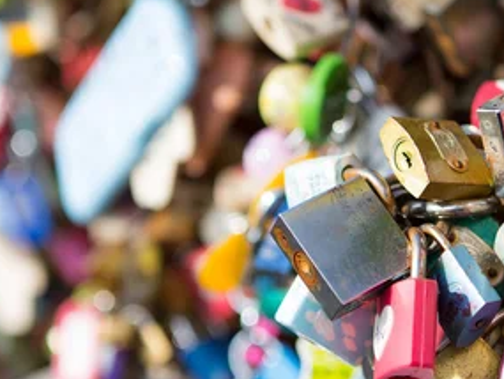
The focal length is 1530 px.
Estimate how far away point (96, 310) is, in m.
0.829
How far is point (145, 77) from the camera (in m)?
0.735
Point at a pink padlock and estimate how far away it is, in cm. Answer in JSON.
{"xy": [407, 326], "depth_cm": 50.4}
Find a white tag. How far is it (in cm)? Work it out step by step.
Pixel: (163, 162)
Edge pixels: (142, 208), (190, 108)
Apparent size = √((190 - 142)² + (208 - 108)²) = 111 px
Physical size ≈ 5.5 cm
Depth = focal length × physical size / apparent size = 1530 × 5.5 / 111 = 75.8 cm
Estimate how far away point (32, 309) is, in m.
0.928
